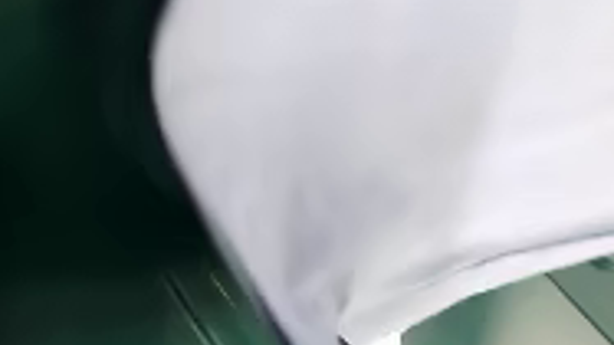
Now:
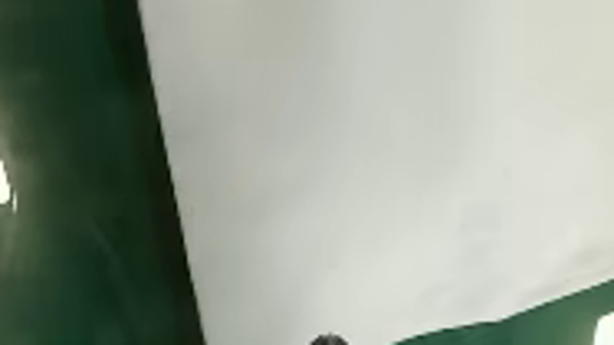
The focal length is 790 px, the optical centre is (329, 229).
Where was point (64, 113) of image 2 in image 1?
out of view
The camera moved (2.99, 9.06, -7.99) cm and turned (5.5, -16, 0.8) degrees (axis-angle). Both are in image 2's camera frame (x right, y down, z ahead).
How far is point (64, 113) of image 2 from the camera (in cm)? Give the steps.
Match in image 1: out of view, so can't triangulate
Depth by eye ≈ 23.7 cm
